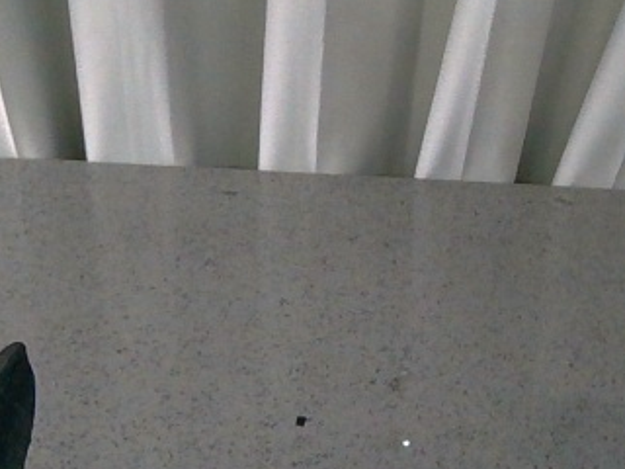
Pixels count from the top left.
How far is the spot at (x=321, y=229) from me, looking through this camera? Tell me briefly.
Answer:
Depth: 0.599 m.
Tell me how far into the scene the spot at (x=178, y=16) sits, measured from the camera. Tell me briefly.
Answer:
0.598 m, roughly.
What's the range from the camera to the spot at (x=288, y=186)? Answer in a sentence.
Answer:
That's 0.648 m.
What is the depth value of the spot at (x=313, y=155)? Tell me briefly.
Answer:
About 0.659 m from the camera.
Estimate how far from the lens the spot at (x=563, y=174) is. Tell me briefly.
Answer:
Estimated at 0.676 m.
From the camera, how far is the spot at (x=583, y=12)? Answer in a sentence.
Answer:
The spot at (x=583, y=12) sits about 0.613 m away.
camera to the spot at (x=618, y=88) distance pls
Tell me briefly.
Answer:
About 0.614 m.
